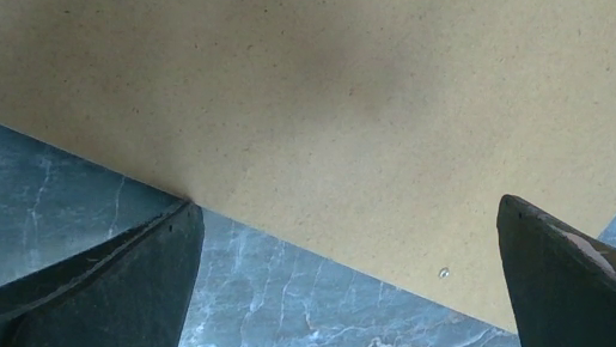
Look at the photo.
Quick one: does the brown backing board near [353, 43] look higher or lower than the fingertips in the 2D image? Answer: higher
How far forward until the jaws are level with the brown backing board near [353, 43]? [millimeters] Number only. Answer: 38
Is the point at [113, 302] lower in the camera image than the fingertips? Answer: yes
